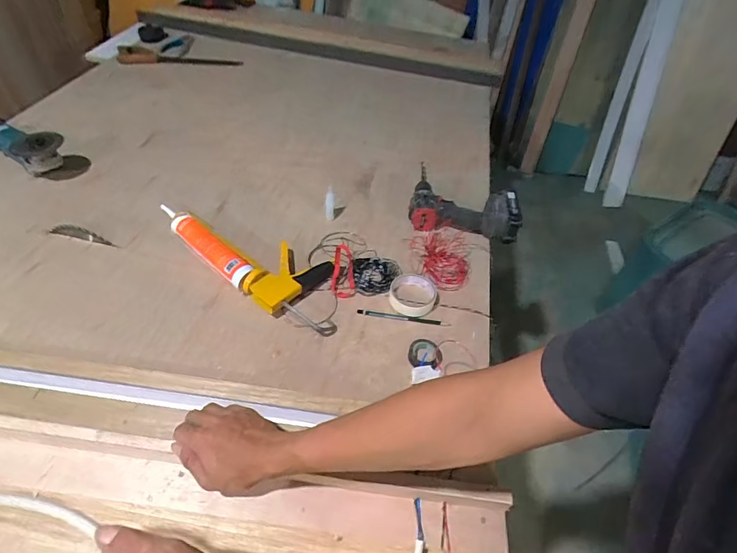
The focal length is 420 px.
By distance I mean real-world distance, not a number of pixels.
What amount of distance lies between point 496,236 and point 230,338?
0.58 m

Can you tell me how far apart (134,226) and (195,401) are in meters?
0.47

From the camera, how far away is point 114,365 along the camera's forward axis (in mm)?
647

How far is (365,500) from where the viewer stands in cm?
52.7

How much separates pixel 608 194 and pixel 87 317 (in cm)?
252.6

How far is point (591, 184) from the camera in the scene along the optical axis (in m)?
2.37

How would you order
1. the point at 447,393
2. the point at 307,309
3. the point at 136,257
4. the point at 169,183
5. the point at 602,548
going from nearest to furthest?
the point at 447,393 < the point at 307,309 < the point at 136,257 < the point at 169,183 < the point at 602,548

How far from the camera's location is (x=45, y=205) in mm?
901

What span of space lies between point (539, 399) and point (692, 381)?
102 millimetres

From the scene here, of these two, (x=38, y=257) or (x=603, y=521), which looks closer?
(x=38, y=257)

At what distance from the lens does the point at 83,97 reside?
127.1 centimetres

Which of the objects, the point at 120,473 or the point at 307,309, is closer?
the point at 120,473

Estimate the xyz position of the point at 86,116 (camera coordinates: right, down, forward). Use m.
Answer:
(-0.804, -0.456, 1.202)

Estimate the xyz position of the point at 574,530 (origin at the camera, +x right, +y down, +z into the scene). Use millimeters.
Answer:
(639, 789, 1306)

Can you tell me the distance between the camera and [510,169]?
2.43 m

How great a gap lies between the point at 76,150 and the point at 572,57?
5.768ft

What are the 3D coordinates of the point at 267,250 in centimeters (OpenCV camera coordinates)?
(-21.3, -5.6, 89.2)

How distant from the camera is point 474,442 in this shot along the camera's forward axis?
0.36 m

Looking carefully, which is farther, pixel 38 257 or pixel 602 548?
pixel 602 548

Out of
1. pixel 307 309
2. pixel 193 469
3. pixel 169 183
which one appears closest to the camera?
pixel 193 469

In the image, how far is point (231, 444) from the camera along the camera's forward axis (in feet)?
1.58

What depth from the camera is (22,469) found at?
1.679 ft

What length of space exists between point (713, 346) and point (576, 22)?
1.59m
